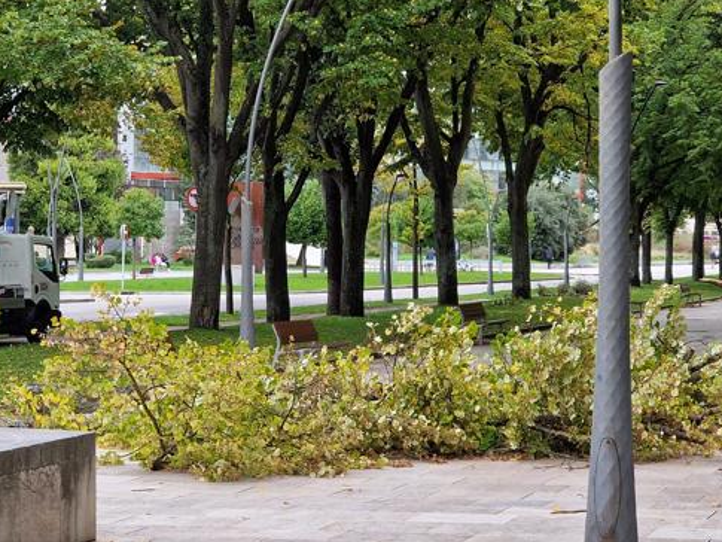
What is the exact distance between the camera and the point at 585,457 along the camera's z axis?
14503 millimetres

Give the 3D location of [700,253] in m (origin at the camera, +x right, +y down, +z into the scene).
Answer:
(15.46, -0.78, 70.03)

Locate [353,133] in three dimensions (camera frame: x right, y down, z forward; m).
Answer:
(-0.19, -3.56, 39.86)

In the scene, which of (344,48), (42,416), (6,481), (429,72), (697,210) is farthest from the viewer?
(697,210)

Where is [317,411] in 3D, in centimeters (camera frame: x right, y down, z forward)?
(-39, 128, 1399)

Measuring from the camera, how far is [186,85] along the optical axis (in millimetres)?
30615

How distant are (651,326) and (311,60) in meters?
18.0

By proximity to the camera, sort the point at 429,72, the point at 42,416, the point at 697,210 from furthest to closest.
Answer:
the point at 697,210
the point at 429,72
the point at 42,416

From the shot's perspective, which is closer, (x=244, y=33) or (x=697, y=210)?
(x=244, y=33)

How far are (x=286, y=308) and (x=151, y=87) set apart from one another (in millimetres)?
8102

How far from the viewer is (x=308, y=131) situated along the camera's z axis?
3703 centimetres

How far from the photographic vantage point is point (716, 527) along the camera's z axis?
10.4 meters

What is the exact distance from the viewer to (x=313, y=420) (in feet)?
45.3

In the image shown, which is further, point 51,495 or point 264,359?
point 264,359

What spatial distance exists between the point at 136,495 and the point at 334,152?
2653cm

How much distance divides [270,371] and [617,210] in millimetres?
6822

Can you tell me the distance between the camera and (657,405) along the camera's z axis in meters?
14.3

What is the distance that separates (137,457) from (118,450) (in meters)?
1.25

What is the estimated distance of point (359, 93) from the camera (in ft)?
100

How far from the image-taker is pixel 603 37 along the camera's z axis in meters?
37.6

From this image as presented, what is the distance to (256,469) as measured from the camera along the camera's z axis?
44.4 feet

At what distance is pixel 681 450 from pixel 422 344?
2.65 metres

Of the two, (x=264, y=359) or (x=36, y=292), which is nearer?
(x=264, y=359)
